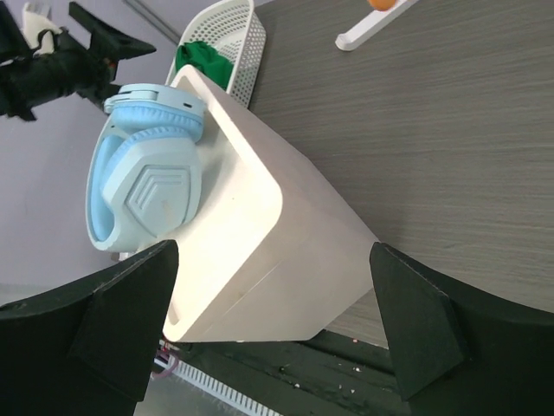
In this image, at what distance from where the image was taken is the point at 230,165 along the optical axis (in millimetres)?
365

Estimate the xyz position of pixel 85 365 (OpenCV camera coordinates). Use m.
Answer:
(-0.046, 0.037, 0.080)

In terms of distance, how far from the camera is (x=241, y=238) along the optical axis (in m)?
0.324

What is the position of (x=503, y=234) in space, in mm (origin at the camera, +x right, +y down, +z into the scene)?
(275, 33, 411)

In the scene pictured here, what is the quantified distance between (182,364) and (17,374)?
0.654 m

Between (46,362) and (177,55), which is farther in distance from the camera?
(177,55)

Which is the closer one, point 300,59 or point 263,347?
point 263,347

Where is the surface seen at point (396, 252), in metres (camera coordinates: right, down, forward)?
(0.044, 0.017, 0.126)

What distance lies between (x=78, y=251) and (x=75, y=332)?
2.952 ft

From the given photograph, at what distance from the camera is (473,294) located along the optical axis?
88 mm

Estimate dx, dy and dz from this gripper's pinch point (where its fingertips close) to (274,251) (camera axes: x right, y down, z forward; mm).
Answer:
(0, 20, 142)

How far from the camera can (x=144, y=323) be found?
4.47 inches

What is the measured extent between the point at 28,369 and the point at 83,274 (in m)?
0.928

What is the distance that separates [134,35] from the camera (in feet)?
3.058

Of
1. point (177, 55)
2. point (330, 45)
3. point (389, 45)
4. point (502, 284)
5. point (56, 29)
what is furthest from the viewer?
point (177, 55)

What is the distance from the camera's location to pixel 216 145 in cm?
38.8

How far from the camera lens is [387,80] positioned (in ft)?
1.866

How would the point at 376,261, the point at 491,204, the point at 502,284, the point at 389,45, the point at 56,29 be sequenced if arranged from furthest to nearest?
the point at 389,45 → the point at 56,29 → the point at 491,204 → the point at 502,284 → the point at 376,261

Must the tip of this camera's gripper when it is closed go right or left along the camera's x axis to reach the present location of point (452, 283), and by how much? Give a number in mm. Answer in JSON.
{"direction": "right", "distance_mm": 52}

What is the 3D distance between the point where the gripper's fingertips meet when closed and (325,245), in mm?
189

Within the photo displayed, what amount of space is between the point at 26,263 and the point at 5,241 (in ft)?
0.213

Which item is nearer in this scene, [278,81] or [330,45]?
[330,45]

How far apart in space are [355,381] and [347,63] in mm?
534

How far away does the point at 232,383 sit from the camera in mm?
565

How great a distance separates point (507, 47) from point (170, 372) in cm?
78.4

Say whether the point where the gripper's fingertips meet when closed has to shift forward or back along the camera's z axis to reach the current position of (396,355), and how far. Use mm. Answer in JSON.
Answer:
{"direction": "back", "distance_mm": 33}

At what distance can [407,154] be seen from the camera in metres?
0.511
